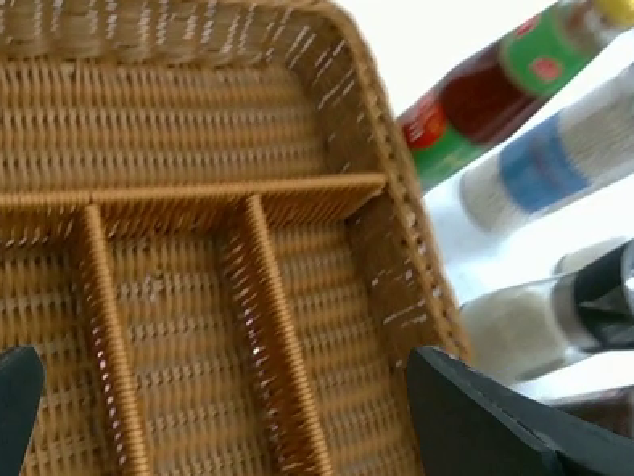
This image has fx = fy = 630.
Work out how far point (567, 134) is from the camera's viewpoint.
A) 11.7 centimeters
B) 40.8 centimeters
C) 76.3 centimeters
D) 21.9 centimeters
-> B
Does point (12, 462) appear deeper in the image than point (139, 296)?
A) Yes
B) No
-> B
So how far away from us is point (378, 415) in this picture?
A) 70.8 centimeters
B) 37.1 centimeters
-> B
